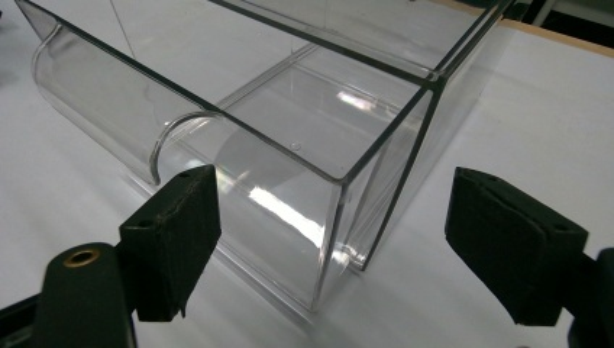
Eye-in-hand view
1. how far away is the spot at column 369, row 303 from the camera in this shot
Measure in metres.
It's 0.149 metres away.
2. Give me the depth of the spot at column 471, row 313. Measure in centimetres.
Roughly 14.8 centimetres.
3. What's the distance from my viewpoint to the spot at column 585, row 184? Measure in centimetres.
Depth: 20.2 centimetres.
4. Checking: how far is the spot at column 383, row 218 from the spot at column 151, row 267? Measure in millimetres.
Straight line: 82 millimetres.
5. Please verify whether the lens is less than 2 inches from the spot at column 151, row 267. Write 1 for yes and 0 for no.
0
